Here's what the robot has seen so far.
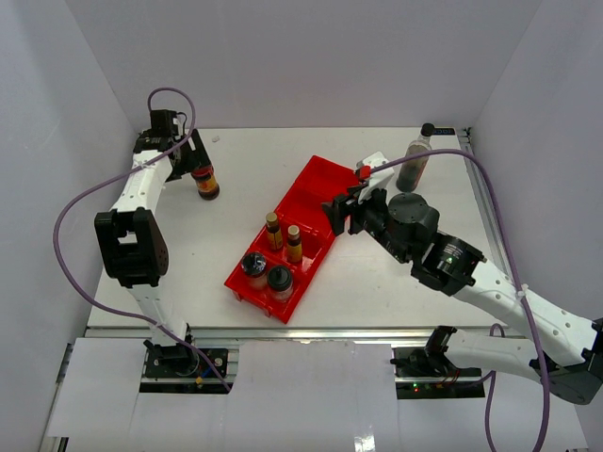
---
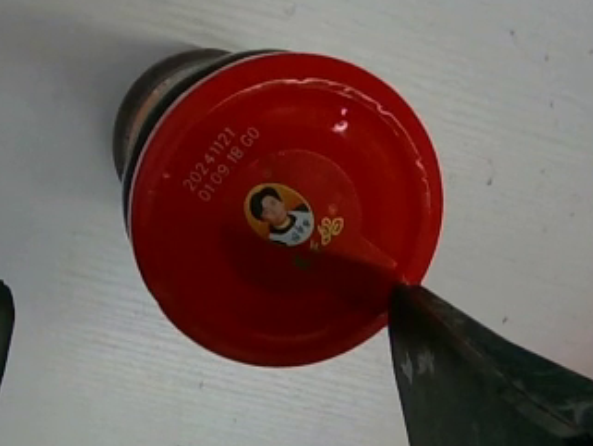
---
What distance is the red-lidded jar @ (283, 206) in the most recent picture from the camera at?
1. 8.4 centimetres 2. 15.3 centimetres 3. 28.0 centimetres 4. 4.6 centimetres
2. 15.3 centimetres
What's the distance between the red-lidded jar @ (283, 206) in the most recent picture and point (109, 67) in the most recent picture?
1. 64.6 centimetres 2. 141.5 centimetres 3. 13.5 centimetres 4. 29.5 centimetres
3. 13.5 centimetres
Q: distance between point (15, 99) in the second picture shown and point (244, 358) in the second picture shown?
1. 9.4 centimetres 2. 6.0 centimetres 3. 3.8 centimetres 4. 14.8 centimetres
4. 14.8 centimetres
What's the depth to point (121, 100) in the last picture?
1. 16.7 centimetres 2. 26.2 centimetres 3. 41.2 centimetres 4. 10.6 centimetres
2. 26.2 centimetres
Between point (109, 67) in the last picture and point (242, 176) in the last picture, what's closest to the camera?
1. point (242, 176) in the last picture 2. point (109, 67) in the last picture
1. point (242, 176) in the last picture
